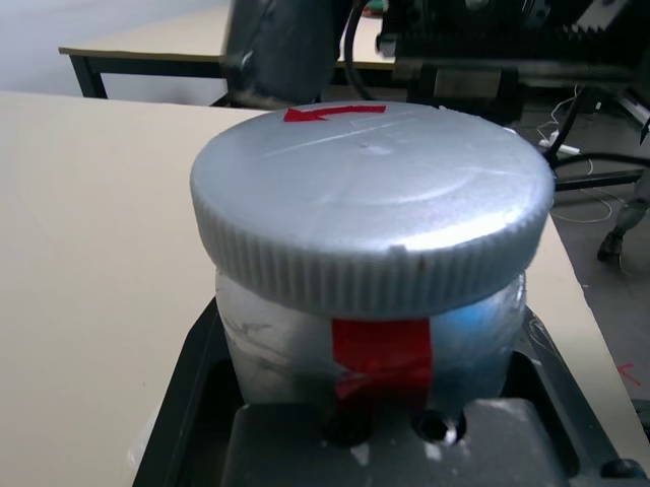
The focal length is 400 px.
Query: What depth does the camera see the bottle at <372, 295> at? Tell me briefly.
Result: Approximately 5.3 centimeters.
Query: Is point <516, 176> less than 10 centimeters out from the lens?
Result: Yes.
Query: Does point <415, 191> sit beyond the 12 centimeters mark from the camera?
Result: No.
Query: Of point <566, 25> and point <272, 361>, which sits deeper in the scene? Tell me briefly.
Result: Point <566, 25>, I'd say.
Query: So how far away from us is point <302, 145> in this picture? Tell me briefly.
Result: Looks like 7.5 centimeters.
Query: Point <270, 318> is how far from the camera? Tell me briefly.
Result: Close to 6.4 centimeters.
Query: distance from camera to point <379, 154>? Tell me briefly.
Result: 7.1 centimeters or so.
